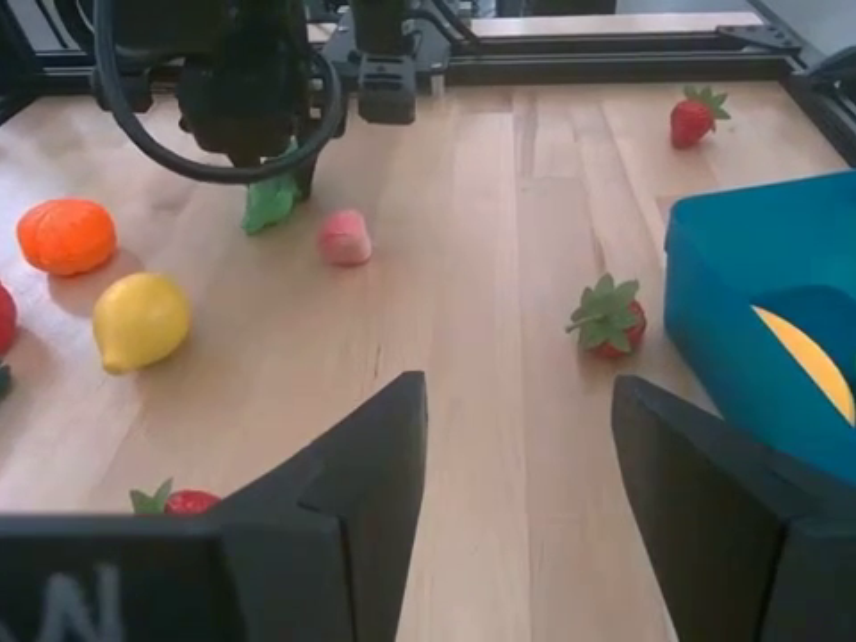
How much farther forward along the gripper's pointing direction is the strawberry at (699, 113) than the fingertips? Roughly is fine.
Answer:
That'd be 36 cm.
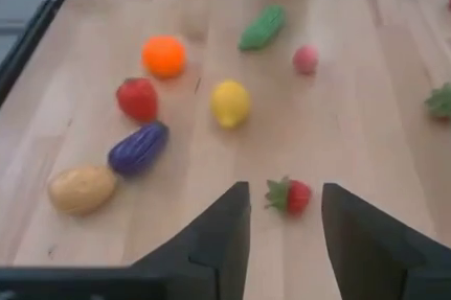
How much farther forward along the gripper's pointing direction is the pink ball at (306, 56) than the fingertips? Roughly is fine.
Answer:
That'd be 33 cm.
